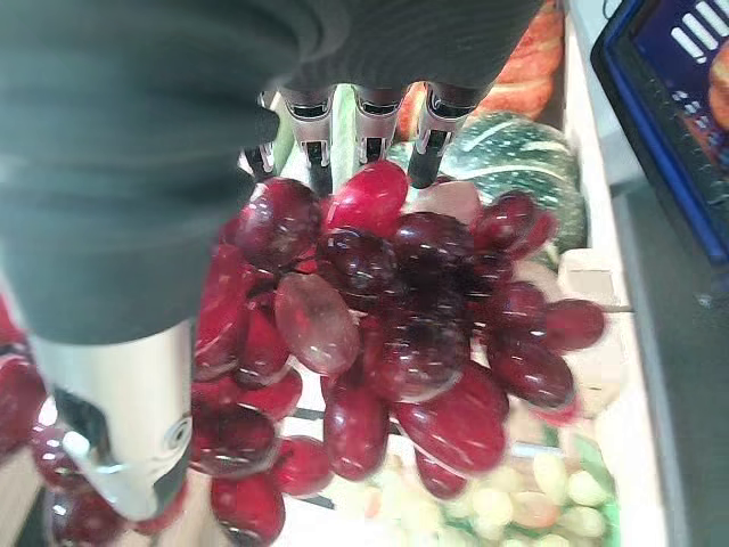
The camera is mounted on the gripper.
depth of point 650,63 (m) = 0.404
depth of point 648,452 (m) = 0.206
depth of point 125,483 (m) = 0.073
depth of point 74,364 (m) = 0.060
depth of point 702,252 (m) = 0.278
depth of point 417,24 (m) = 0.074
